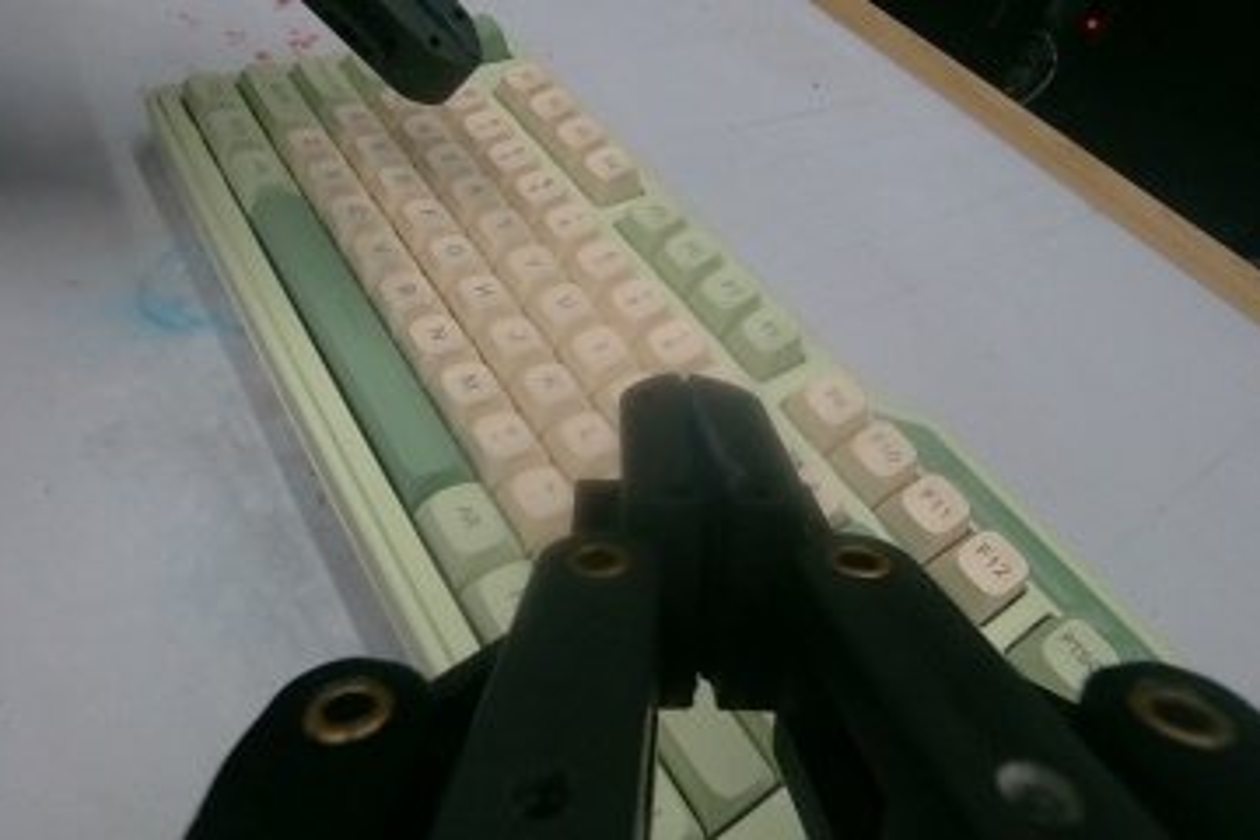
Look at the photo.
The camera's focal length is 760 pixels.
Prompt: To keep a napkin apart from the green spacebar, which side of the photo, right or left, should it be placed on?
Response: right

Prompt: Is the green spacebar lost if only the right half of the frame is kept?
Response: yes

